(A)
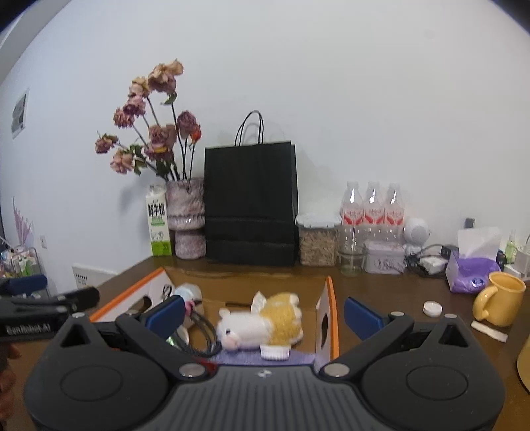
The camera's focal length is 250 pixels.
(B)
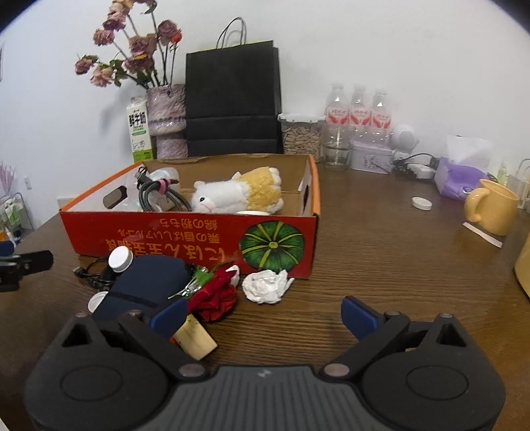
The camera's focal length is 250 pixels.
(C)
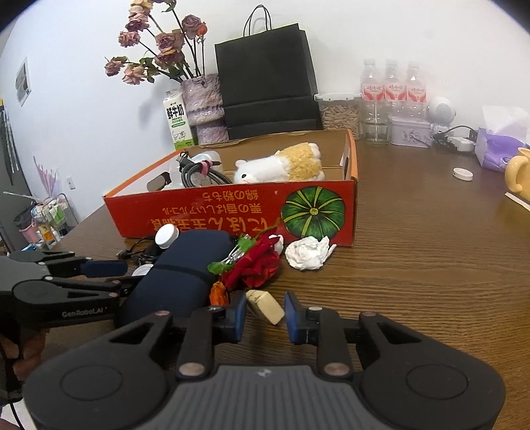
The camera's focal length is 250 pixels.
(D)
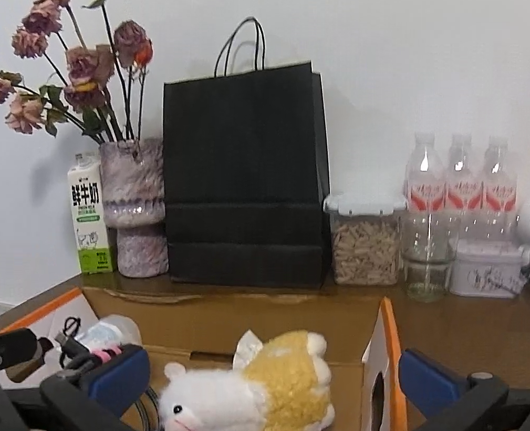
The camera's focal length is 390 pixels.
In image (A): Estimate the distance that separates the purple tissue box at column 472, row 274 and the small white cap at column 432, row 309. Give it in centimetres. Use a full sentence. In the real scene, the purple tissue box at column 472, row 274 and the small white cap at column 432, row 309 are separated by 17.1 cm, point to point.
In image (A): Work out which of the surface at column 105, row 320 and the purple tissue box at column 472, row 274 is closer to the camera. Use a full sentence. Of the surface at column 105, row 320 and the purple tissue box at column 472, row 274, the one in front from the camera's view is the surface at column 105, row 320.
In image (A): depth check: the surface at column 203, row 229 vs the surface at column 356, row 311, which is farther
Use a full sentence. In terms of distance to the camera, between the surface at column 203, row 229 and the surface at column 356, row 311 the larger belongs to the surface at column 203, row 229.
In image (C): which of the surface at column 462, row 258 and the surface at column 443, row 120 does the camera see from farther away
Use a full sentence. Between the surface at column 443, row 120 and the surface at column 462, row 258, the one that lies farther from the camera is the surface at column 443, row 120.
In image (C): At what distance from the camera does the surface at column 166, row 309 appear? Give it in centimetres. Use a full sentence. The distance from the camera to the surface at column 166, row 309 is 17.0 cm.
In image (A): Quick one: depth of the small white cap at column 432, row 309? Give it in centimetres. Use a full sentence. Relative to the camera, the small white cap at column 432, row 309 sits at a depth of 38.0 cm.
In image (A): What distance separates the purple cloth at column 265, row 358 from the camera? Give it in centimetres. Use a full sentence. The camera is separated from the purple cloth at column 265, row 358 by 29.9 cm.
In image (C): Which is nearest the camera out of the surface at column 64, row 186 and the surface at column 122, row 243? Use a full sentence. Between the surface at column 64, row 186 and the surface at column 122, row 243, the one more in the foreground is the surface at column 122, row 243.
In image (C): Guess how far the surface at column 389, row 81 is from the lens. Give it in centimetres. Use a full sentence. The picture puts the surface at column 389, row 81 at a depth of 49.6 cm.
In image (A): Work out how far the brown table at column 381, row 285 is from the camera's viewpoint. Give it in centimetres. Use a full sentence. The brown table at column 381, row 285 is at a depth of 51.9 cm.
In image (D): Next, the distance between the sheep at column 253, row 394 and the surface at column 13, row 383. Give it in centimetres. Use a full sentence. The distance of the sheep at column 253, row 394 from the surface at column 13, row 383 is about 22.3 cm.
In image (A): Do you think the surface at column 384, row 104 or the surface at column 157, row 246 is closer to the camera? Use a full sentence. Of the surface at column 384, row 104 and the surface at column 157, row 246, the one in front from the camera's view is the surface at column 384, row 104.
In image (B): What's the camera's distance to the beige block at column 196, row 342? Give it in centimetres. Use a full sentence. From where the picture was taken, the beige block at column 196, row 342 is about 16.0 cm away.
